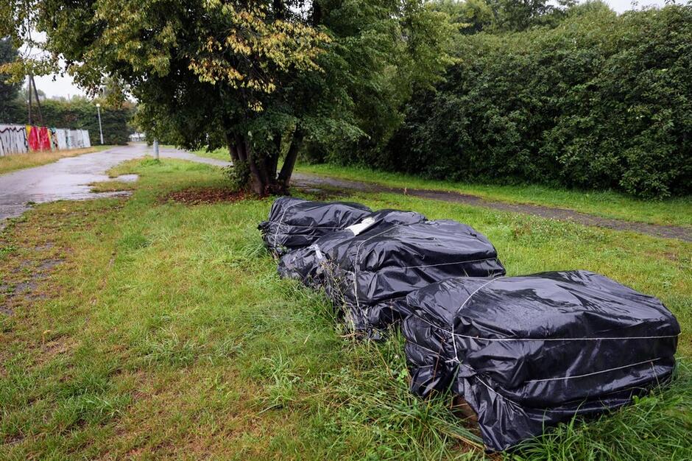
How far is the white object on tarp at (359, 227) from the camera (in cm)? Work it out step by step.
Endpoints: (350, 231), (374, 218)
True size ~ 28.9 cm
Size in the image = sqrt((374 - 350)**2 + (231 - 218)**2) = 27 px
Focal length ~ 400 px
Depth = focal length * true size / size in the image = 400 * 28.9 / 27 = 428.1 cm
